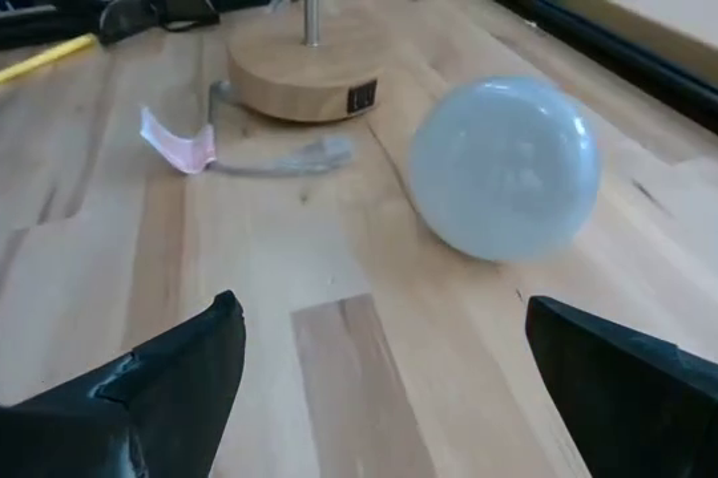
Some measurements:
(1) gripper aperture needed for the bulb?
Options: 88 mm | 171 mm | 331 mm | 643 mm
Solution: 88 mm
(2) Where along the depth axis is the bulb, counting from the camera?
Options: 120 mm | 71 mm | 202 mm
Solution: 202 mm
